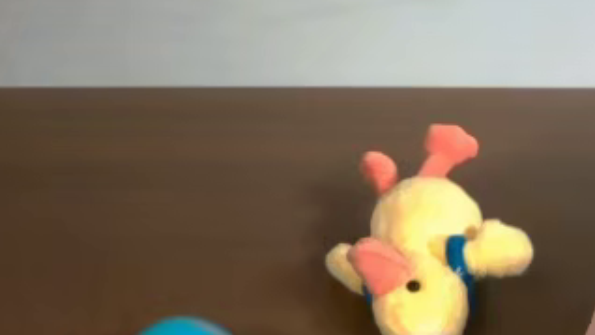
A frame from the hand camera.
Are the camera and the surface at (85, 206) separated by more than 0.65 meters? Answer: no
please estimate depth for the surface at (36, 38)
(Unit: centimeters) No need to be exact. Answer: approx. 58 centimeters
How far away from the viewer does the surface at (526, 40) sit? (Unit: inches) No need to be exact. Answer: approx. 24 inches
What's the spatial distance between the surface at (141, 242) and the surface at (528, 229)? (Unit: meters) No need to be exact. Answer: approx. 0.26 meters
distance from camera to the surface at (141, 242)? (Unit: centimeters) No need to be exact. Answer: approx. 40 centimeters
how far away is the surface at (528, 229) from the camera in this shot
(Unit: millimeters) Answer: approx. 423 millimeters
